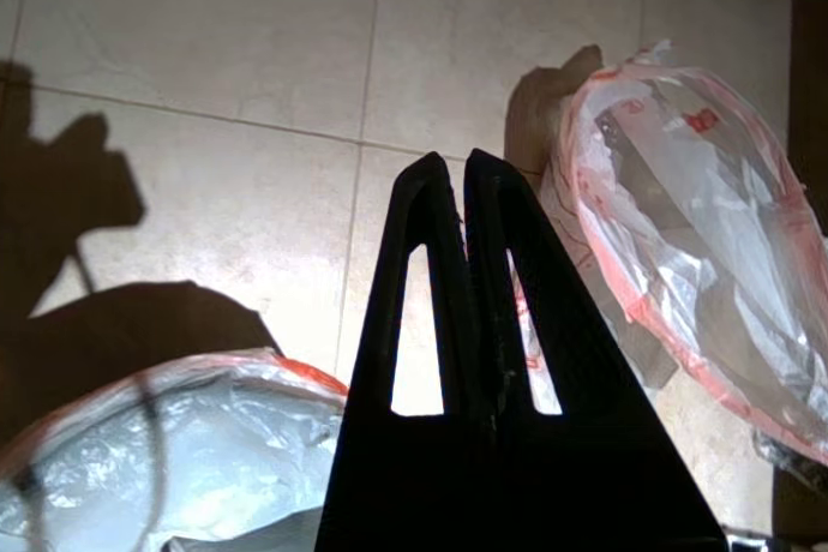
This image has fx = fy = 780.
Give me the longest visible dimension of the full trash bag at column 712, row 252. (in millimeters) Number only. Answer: 349
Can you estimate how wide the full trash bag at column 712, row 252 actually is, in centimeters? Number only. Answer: 16.9
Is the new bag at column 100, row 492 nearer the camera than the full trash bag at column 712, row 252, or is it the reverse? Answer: new bag
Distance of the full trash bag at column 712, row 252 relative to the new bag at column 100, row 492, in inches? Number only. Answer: 18.7
